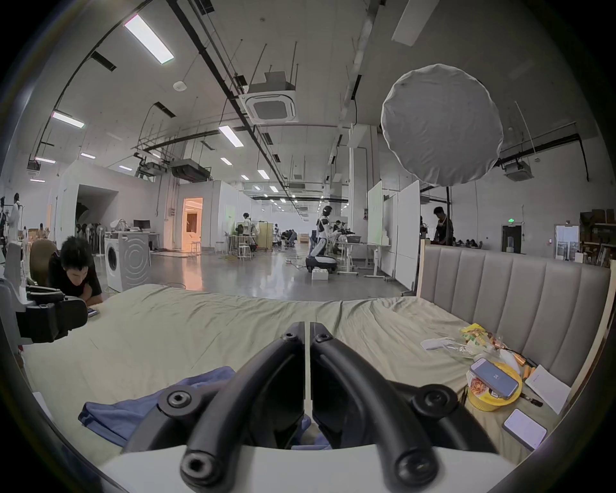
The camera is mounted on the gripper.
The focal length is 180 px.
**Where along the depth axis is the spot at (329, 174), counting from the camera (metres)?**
7.62 m

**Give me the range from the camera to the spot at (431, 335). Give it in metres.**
0.56 m

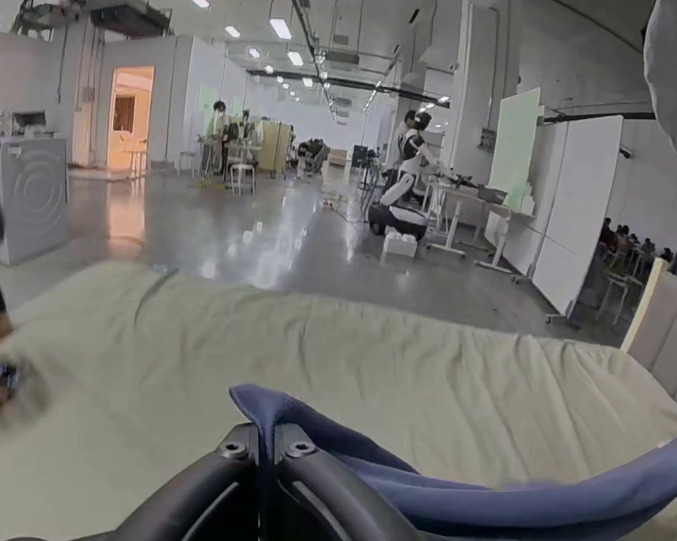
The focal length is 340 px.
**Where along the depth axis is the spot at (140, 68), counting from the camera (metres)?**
5.39 m

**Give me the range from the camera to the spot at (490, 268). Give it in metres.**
3.81 m

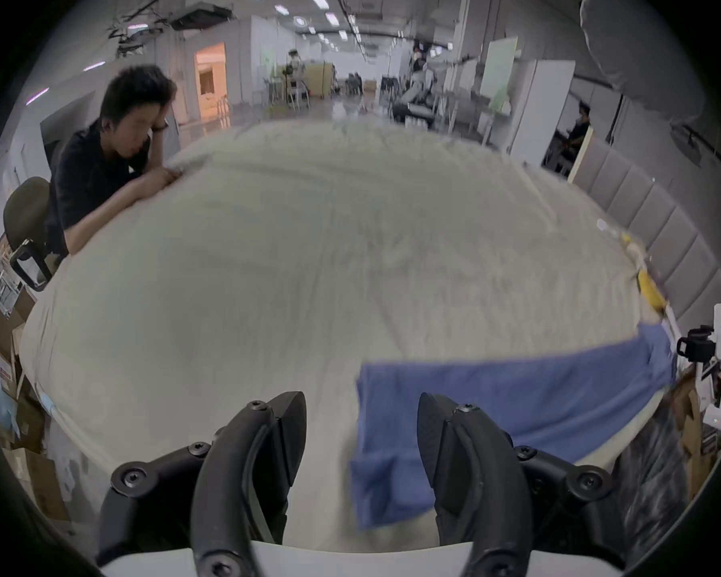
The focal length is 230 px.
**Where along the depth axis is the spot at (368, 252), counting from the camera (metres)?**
0.27 m

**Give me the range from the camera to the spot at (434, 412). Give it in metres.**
0.08 m

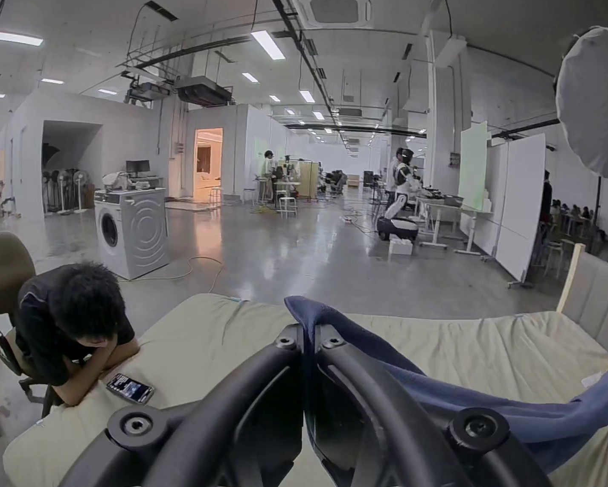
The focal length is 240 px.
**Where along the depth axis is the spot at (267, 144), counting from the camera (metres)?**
7.26 m

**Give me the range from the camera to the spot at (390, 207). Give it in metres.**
3.87 m

